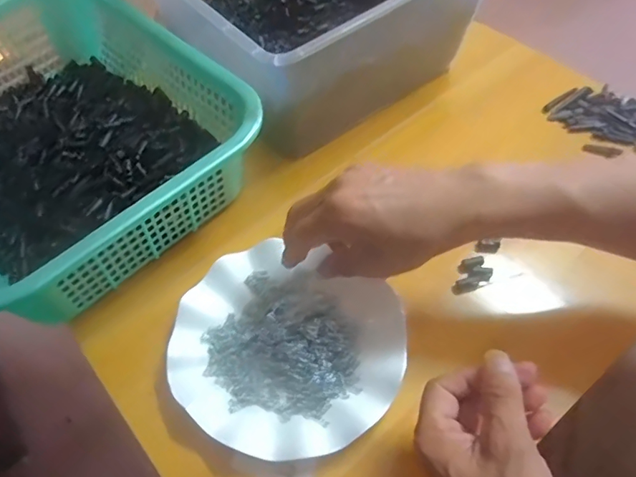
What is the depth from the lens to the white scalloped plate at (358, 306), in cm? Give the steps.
Edges: (165, 351), (406, 351)
Real size across the view ≈ 19.6 cm
Apparent size = 406 − 165 = 241 px
Focal length ≈ 490 px
Distance = focal length × real size / apparent size = 490 × 19.6 / 241 = 39.9 cm
